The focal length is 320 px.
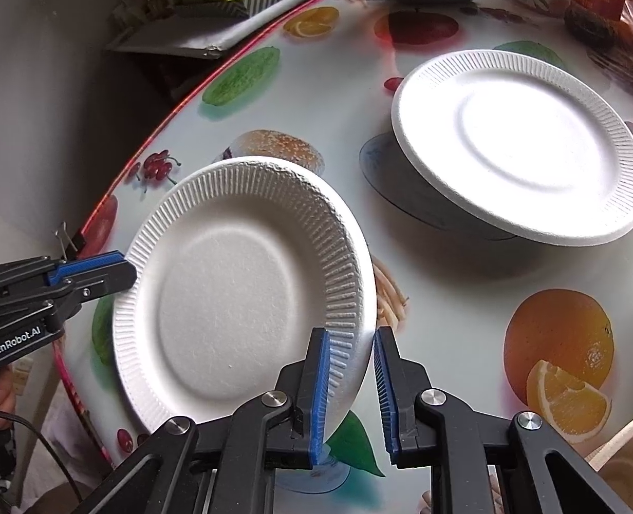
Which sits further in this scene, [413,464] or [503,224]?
[503,224]

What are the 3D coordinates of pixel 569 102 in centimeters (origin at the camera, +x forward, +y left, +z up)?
(15.7, -18.4, 11.7)

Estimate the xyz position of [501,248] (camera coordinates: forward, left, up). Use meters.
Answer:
(0.142, -0.094, 0.004)

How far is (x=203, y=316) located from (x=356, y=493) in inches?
4.82

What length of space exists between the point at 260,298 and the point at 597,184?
0.212 meters

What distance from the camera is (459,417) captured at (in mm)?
66

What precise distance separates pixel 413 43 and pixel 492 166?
0.504ft

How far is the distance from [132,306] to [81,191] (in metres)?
1.047

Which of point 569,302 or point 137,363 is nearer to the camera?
point 569,302

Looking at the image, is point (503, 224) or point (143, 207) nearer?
point (503, 224)

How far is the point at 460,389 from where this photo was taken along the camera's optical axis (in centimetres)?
12.4

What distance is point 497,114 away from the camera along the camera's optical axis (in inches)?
6.79

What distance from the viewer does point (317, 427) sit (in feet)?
0.240

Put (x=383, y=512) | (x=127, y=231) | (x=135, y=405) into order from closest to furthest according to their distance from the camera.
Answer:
(x=383, y=512) < (x=135, y=405) < (x=127, y=231)

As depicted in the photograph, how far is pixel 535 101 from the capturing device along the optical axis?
0.550 ft

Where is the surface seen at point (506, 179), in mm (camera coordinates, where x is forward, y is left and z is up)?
(150, -106, 44)

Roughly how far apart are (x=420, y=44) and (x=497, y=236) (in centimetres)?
19.4

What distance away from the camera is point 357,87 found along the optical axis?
8.54 inches

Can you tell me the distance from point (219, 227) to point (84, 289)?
0.093 m

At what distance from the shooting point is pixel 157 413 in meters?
0.150

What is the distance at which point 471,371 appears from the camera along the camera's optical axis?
126mm

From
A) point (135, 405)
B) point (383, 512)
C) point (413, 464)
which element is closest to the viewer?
point (413, 464)

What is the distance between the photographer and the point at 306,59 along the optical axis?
25.2cm
